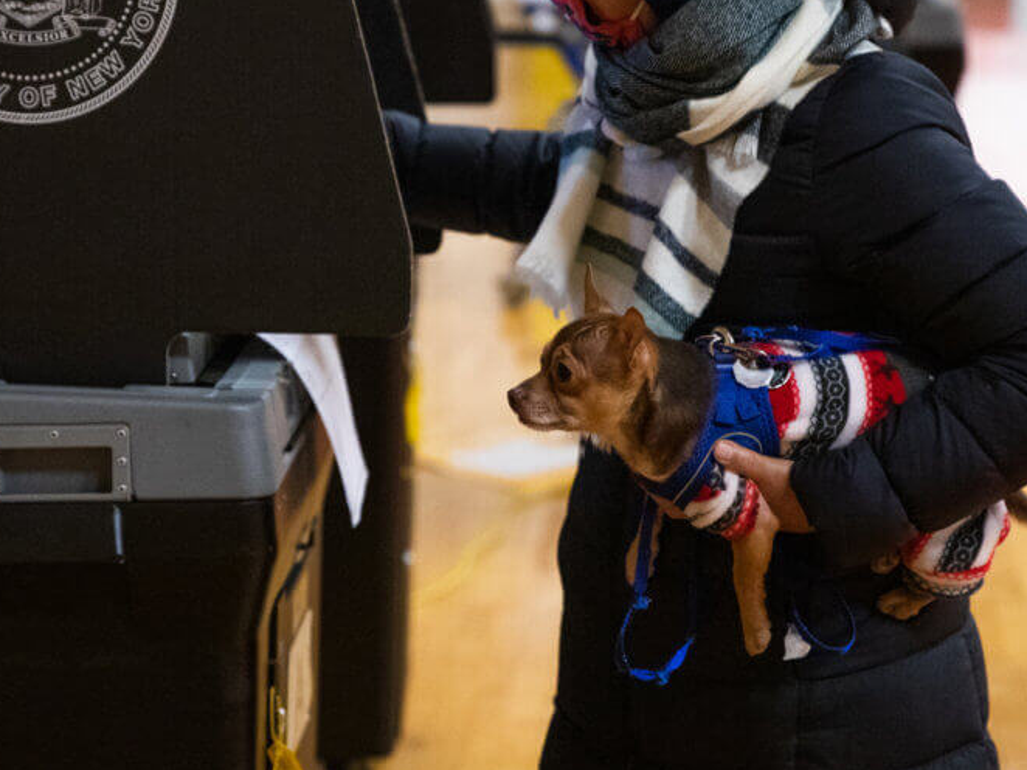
the patterned face mask depth estimate ... 233 cm
spatial distance the patterned face mask @ 579,5 to the red white and blue dog harness @ 793,424 ... 37 cm
